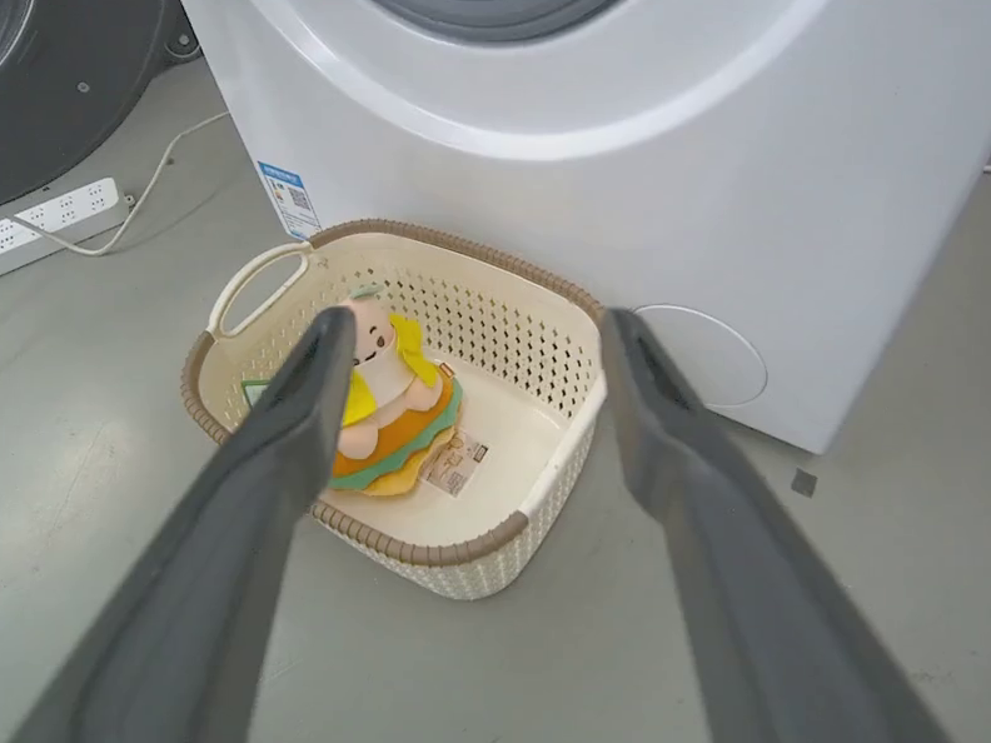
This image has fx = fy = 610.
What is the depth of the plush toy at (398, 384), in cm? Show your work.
True size ≈ 14.5 cm
Opposite edges: (392, 493), (403, 316)
Apparent size = √((403 - 392)² + (493 - 316)²) = 177 px
Depth = focal length · true size / apparent size = 610 · 14.5 / 177 = 50.0 cm
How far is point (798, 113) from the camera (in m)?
0.31
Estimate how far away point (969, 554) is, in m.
0.44
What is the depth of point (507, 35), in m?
0.40
